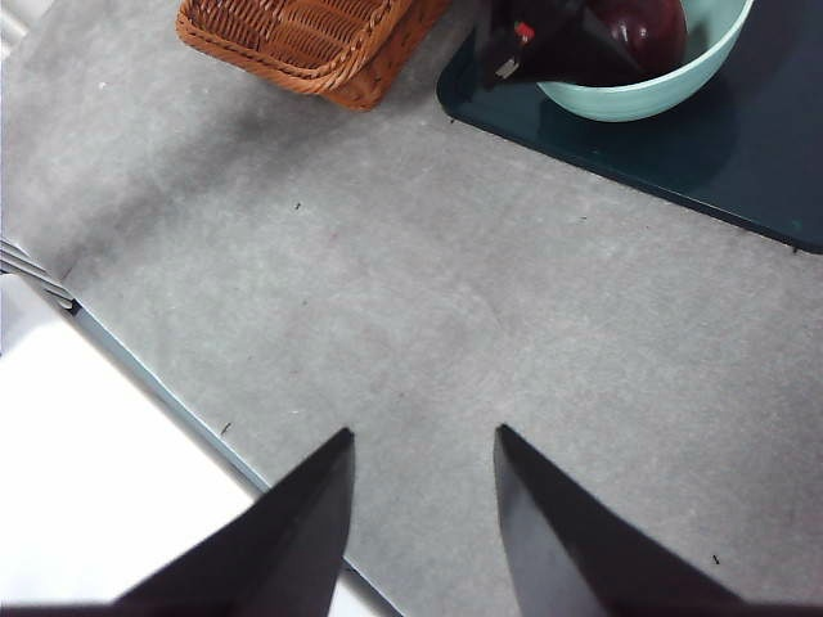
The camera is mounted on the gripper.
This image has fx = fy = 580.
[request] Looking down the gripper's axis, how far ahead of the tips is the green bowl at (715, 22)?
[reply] 241 mm
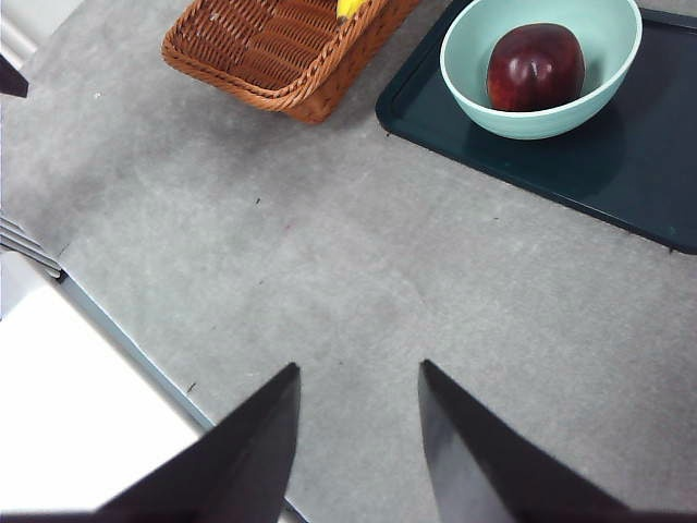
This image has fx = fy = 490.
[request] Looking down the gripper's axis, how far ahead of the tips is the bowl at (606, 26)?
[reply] 251 mm
